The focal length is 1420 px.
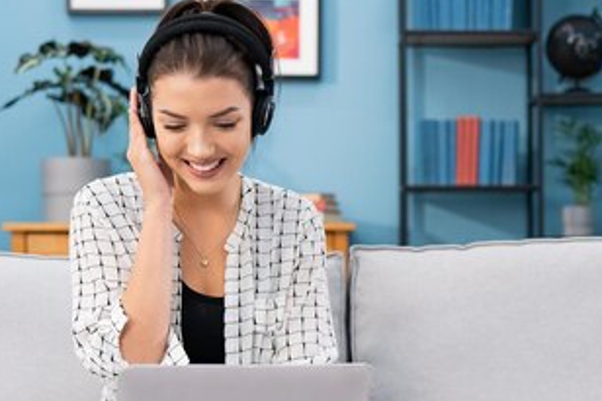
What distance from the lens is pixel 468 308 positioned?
7.62ft

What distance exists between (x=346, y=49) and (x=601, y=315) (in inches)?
98.3

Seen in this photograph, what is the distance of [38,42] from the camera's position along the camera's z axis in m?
4.72

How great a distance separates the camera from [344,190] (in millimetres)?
4684

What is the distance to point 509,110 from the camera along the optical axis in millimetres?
4701

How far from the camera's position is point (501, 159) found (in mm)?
4494

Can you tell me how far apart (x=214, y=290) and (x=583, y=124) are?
111 inches

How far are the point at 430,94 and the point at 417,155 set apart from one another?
23 cm

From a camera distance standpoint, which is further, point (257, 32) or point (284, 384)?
point (257, 32)

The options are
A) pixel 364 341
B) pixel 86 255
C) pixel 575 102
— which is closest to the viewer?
pixel 86 255

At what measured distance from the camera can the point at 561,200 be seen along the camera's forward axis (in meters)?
4.68

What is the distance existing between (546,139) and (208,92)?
290 cm

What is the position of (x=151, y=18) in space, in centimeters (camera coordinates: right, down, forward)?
(-48, -59, 470)

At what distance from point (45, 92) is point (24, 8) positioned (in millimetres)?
278

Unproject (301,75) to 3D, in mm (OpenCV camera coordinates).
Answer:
(4, -407, 4676)

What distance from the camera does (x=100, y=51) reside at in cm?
439

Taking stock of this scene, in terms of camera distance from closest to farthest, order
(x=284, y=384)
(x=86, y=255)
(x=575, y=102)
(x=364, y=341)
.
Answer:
(x=284, y=384), (x=86, y=255), (x=364, y=341), (x=575, y=102)

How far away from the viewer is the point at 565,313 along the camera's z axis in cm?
232

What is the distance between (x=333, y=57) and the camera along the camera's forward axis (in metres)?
4.70

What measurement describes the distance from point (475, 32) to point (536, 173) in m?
0.48

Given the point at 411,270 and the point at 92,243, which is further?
the point at 411,270

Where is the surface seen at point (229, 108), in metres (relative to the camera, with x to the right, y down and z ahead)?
(-0.10, -0.12, 1.94)

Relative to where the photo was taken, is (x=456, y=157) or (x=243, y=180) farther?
(x=456, y=157)
